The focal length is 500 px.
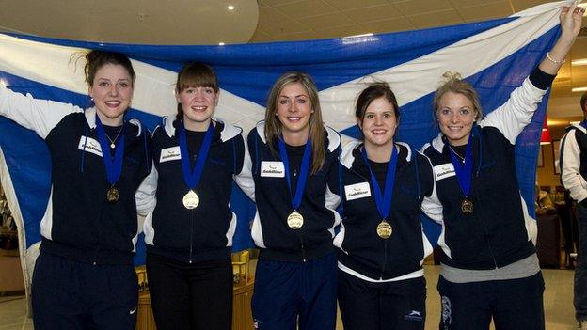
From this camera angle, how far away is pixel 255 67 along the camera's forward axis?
2.81 metres

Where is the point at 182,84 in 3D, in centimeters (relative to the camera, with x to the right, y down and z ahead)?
(-52, -38, 235)

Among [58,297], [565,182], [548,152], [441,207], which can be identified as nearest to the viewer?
[58,297]

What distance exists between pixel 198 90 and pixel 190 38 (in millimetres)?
5464

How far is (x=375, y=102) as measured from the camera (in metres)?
2.30

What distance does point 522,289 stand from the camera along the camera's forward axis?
2.10 metres

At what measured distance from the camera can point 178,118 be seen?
2400 millimetres

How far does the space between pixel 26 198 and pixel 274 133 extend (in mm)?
1269

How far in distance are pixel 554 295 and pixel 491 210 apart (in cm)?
404

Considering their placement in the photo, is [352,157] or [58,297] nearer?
[58,297]

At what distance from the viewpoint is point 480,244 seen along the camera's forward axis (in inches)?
84.5

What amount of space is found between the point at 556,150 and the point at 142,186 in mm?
18374

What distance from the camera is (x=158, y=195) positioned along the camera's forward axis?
2.23m

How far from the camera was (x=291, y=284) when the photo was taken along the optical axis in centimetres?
217

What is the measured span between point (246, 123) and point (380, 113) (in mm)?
959

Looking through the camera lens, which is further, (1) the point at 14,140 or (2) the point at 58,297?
(1) the point at 14,140

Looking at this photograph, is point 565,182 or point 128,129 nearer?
point 128,129

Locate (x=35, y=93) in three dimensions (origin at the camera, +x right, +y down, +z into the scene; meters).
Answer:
(-1.29, -0.36, 2.50)

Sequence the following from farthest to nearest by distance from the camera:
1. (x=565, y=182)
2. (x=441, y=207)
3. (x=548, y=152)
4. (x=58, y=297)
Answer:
1. (x=548, y=152)
2. (x=565, y=182)
3. (x=441, y=207)
4. (x=58, y=297)

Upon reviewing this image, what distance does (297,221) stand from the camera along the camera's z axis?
2.21 m

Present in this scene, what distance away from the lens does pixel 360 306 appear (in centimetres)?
212

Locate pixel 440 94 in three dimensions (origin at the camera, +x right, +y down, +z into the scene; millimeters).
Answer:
(704, -337, 2400)

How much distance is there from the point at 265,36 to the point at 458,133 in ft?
20.5
